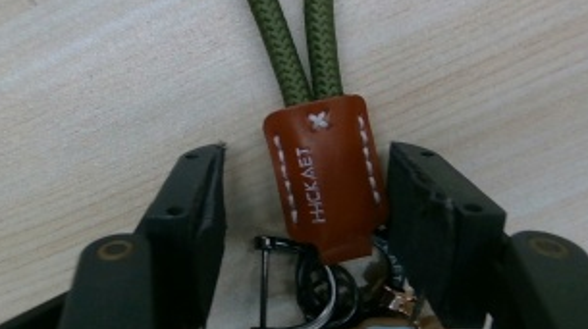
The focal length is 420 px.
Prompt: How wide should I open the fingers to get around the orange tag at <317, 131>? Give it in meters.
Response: 0.02 meters

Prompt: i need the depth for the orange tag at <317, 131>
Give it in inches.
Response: 4 inches

